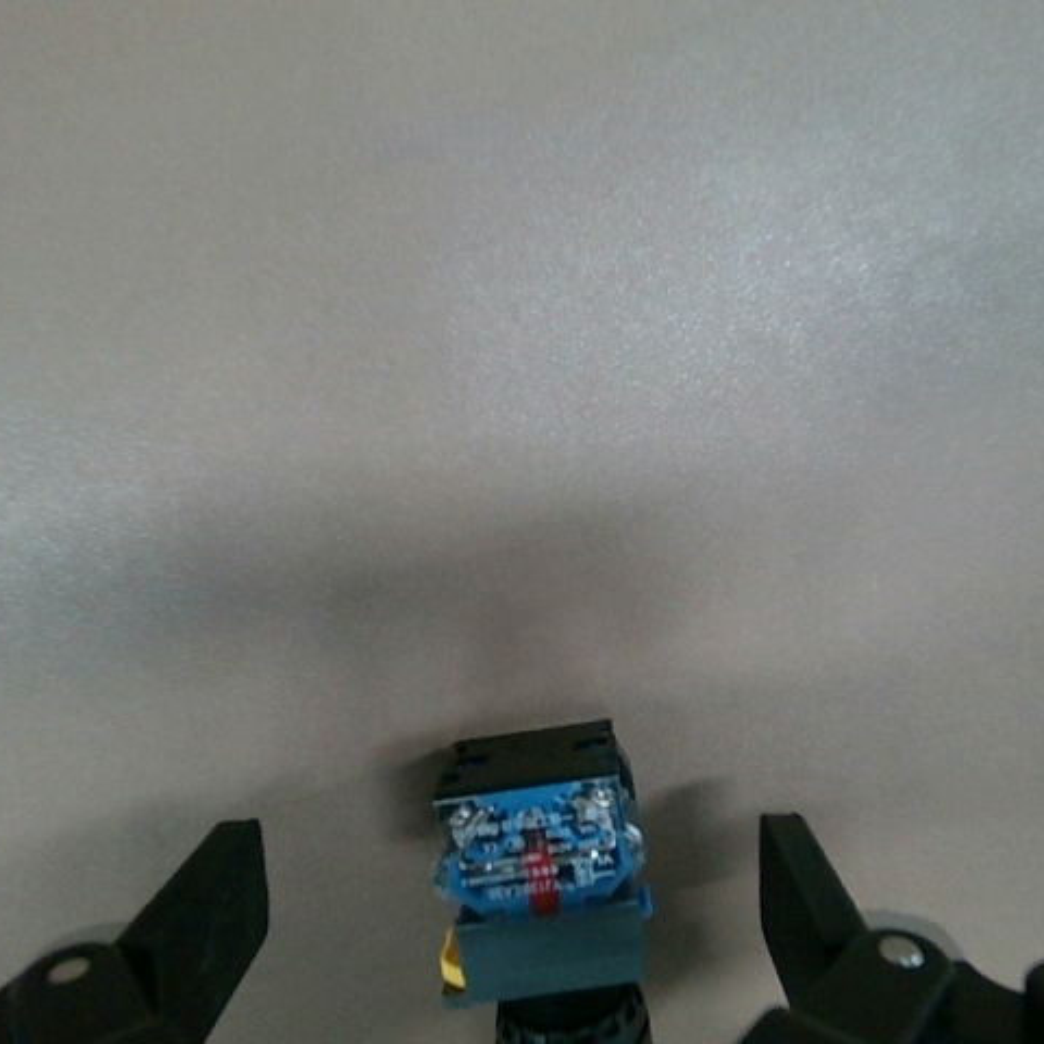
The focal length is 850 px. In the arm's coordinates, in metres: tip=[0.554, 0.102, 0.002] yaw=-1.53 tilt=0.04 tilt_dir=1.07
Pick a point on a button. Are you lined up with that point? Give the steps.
Button: pixel (531, 862)
Spot straight below the gripper: (512, 831)
Gap right in the image: about 0.005 m
Gap up in the image: about 0.003 m
Image right, in the arm's axes = (cos(yaw), sin(yaw)) = (cos(-1.53), sin(-1.53)) = (0.041, -0.999)
Image up, in the arm's axes = (-sin(yaw), cos(yaw)) = (0.999, 0.041)
Move = gap right * image right + gap up * image up = 0.005 * (0.041, -0.999) + 0.003 * (0.999, 0.041) = (0.003, -0.005) m
Target = tip + move = (0.554, 0.102) + (0.003, -0.005) = (0.557, 0.097) m
Length of the move = sqrt(0.003^2 + (-0.005)^2) = 0.006 m
Lined up (within 0.02 m)? 0.006 < 0.02, so yes
